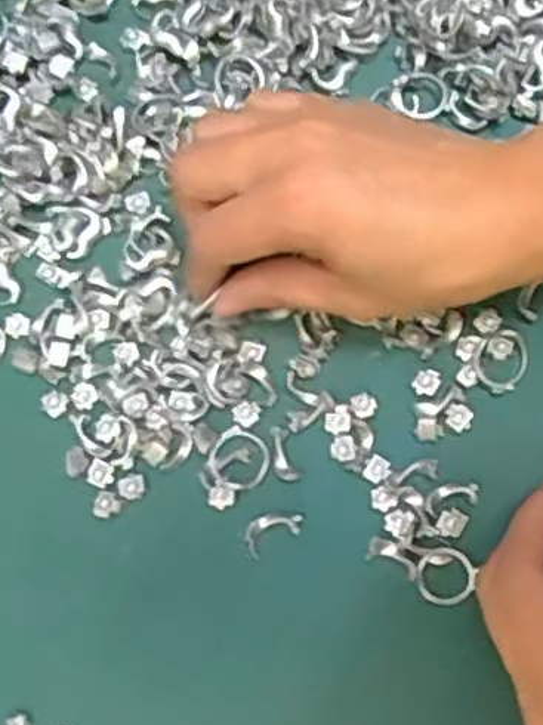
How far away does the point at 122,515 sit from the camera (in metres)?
0.335

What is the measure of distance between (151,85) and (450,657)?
0.793ft

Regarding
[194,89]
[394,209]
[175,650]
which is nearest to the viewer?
[394,209]

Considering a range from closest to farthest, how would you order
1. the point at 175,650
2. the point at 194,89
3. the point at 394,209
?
the point at 394,209 < the point at 175,650 < the point at 194,89

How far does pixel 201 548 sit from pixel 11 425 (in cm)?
8.3

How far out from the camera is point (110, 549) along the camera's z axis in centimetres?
33.4

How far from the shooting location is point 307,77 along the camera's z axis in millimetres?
365

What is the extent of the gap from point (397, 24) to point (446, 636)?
23.3cm

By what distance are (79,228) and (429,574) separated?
18.3cm

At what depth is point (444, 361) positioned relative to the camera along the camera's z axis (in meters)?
0.333

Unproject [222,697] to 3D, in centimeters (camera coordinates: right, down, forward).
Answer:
(-1.6, 11.4, 31.8)

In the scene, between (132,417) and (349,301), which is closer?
(349,301)

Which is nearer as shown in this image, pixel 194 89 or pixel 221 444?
pixel 221 444

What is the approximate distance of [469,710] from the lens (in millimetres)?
305

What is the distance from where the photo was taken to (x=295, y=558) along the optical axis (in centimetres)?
32.3

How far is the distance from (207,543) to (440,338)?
0.363ft

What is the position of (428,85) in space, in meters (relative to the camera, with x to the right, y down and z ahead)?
(0.061, -0.107, 0.358)

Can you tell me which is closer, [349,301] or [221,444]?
[349,301]

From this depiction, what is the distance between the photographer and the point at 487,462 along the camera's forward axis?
0.323 metres

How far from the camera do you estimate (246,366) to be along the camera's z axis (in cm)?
34.0

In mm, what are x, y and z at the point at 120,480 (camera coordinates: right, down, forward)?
(-52, 42, 337)

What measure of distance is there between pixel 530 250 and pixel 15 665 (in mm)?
222

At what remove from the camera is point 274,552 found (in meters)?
0.324
